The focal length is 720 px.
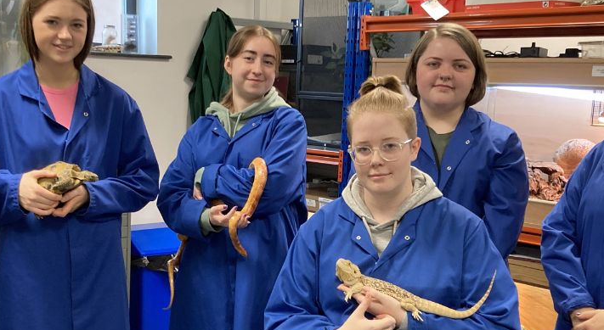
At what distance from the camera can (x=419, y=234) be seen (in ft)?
5.68

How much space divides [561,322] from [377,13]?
2.11 metres

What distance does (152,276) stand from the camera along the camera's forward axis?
3.96 meters

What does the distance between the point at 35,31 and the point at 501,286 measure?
1.41m

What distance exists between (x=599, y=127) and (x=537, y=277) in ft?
2.61

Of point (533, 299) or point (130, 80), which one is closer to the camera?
point (533, 299)

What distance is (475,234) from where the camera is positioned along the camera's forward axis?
173 centimetres

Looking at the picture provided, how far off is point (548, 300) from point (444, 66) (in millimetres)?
1442

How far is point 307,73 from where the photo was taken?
16.7 ft

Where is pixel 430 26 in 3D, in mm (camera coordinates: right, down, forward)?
(549, -594, 3131)

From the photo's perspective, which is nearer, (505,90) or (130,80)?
(505,90)

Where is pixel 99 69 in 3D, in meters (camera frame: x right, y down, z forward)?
(-1.29, -0.61, 4.57)

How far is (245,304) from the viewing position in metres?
2.17

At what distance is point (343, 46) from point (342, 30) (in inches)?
4.3

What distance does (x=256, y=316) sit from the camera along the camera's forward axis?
2193 millimetres

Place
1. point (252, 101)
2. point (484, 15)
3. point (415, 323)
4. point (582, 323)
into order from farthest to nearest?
point (484, 15)
point (252, 101)
point (582, 323)
point (415, 323)

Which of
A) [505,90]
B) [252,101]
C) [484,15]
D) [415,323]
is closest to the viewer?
[415,323]

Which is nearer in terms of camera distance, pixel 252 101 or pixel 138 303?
pixel 252 101

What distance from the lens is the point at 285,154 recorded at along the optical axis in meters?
2.22

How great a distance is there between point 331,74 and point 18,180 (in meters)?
3.32

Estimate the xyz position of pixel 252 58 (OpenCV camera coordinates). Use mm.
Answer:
(-154, -330, 2243)

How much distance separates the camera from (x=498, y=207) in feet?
7.12

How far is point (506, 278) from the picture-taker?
172 cm
